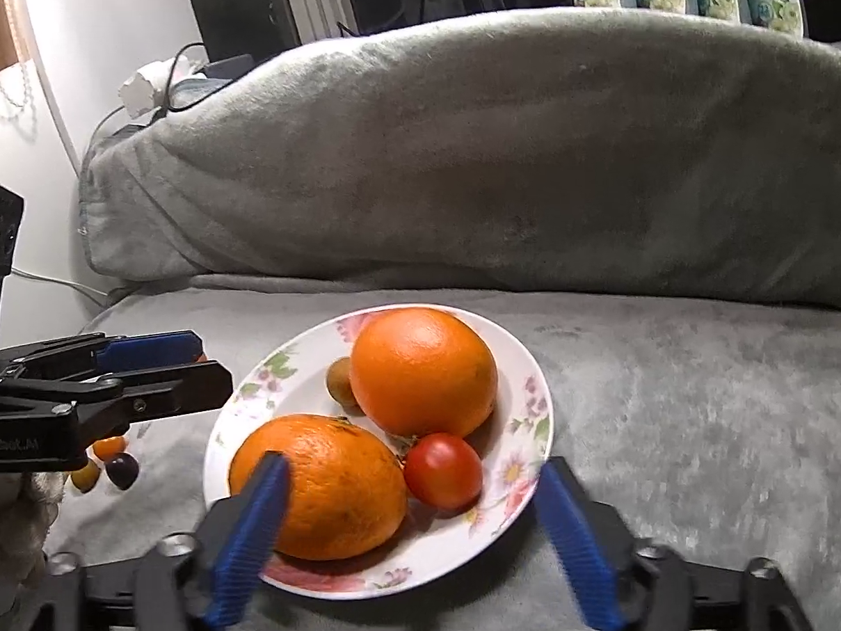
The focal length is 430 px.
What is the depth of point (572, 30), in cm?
17.9
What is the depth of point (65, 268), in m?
0.426
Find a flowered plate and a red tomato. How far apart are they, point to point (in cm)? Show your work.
Flowered plate: pixel (432, 543), depth ≈ 15.9 cm
Red tomato: pixel (443, 471), depth ≈ 16.8 cm
Offset in the image plane ≈ 2.9 cm
Depth offset = 16.8 − 15.9 = 0.9 cm
Distance = √(offset in the image plane² + depth offset²) = √(2.9² + 0.9²) = 3.0 cm
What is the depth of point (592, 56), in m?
0.184
